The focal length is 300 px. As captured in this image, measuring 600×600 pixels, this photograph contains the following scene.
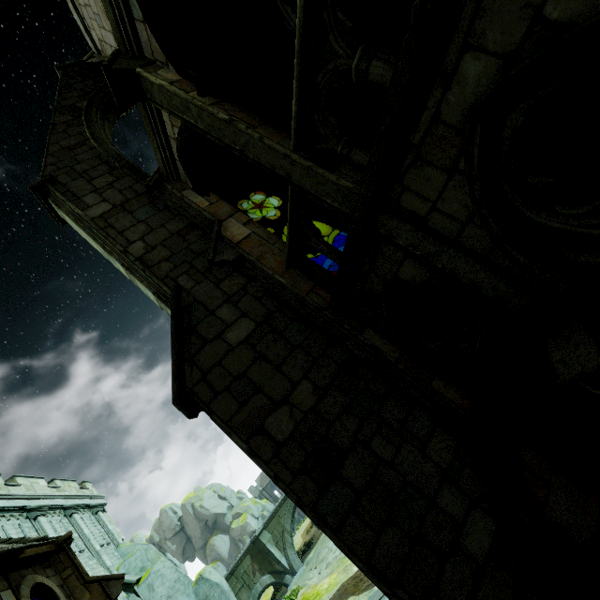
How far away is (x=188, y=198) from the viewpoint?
7.18 m

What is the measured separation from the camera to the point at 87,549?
17.0m

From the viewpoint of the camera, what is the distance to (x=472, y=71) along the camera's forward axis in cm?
235

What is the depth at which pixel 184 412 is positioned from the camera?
205 inches

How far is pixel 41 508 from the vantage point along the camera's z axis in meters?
15.6

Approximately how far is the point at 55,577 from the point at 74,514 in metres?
14.3

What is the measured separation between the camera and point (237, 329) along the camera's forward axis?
553 centimetres

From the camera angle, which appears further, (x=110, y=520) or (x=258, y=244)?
(x=110, y=520)

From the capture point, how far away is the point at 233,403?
15.8 feet

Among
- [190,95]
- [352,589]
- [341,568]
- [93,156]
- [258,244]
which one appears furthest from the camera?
[341,568]

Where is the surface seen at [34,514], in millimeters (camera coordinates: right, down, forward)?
(-13511, 10889, 15250)

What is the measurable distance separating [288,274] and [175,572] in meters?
21.5

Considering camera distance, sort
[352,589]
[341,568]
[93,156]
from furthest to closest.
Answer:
[341,568]
[352,589]
[93,156]

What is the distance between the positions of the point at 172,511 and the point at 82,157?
227 feet

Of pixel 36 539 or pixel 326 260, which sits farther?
pixel 326 260

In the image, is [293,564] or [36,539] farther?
[293,564]

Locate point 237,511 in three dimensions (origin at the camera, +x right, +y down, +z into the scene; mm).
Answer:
(-11163, 37855, 53719)

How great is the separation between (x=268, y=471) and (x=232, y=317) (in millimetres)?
2646

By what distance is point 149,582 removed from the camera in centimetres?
1667

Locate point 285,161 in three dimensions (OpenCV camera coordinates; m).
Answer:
(-0.21, -1.95, 4.24)

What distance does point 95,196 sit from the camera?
23.6 feet

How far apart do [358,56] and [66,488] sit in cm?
2750

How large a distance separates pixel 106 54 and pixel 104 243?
9.61 metres
